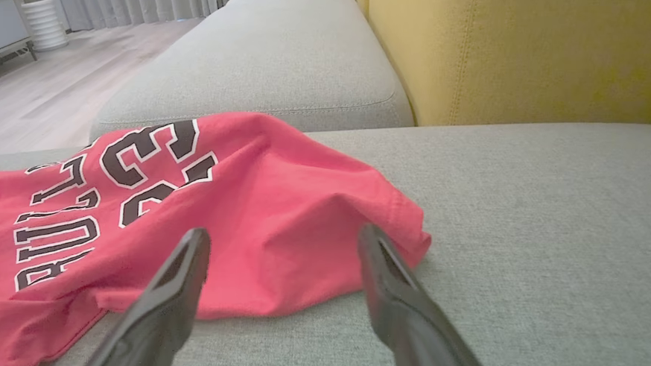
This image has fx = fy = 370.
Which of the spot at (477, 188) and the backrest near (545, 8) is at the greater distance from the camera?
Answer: the backrest near (545, 8)
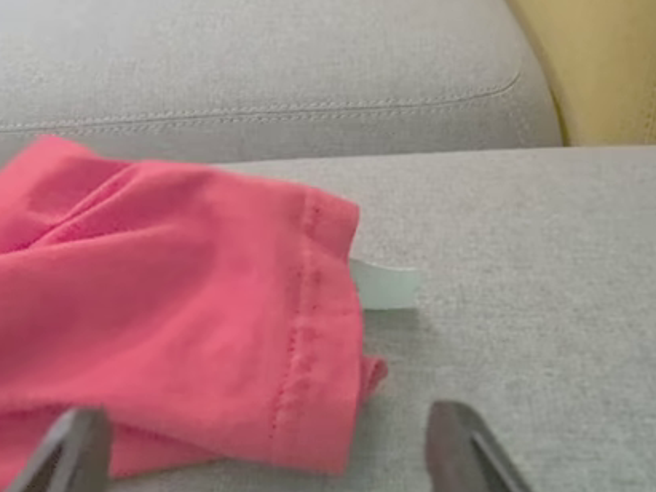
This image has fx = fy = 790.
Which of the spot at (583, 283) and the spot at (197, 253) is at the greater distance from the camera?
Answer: the spot at (583, 283)
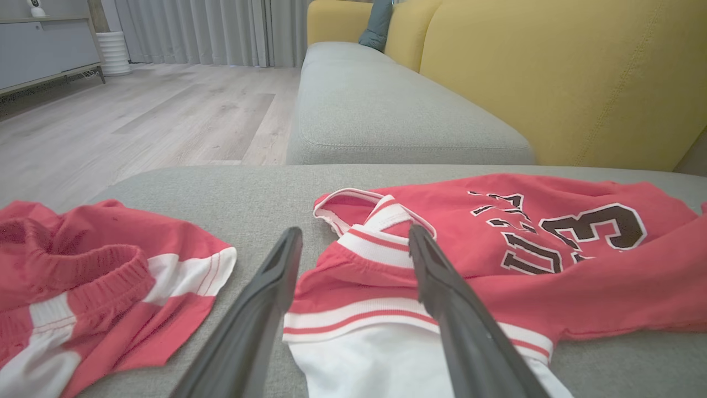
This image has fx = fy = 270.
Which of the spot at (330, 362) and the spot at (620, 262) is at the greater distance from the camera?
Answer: the spot at (620, 262)
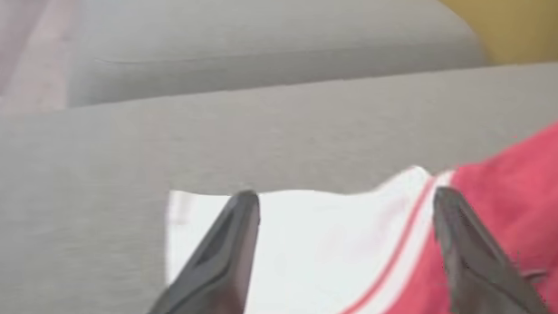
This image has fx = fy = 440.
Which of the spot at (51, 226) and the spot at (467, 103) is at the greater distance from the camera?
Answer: the spot at (467, 103)
